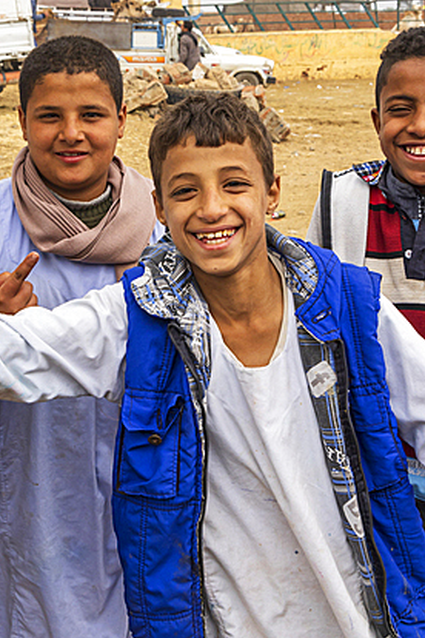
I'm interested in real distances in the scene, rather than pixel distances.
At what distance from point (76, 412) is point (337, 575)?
0.76m

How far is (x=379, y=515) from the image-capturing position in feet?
5.27

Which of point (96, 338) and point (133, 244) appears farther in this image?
point (133, 244)

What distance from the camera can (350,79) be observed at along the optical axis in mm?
23547

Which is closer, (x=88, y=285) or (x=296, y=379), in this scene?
(x=296, y=379)

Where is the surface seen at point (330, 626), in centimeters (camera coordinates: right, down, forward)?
(20, 52, 168)

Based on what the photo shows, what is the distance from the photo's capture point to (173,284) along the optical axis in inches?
64.7

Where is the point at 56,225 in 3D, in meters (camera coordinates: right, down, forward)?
(-0.33, -0.20, 2.07)

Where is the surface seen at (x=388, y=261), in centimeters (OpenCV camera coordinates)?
(38, -12, 213)

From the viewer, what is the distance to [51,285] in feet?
6.92

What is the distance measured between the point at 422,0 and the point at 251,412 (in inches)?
1157

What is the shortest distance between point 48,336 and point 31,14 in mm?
15625

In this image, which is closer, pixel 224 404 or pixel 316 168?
pixel 224 404

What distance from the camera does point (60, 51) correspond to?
6.83 feet

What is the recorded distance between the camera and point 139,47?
17623 millimetres

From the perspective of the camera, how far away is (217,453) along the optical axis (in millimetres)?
1681

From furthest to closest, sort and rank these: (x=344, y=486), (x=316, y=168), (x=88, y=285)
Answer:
(x=316, y=168) → (x=88, y=285) → (x=344, y=486)

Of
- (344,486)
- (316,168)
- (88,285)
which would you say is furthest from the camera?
(316,168)

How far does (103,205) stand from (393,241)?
25.0 inches

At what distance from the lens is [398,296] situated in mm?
2110

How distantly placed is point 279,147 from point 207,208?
475 inches

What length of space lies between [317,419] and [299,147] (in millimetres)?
12167

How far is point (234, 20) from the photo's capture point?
27163 millimetres
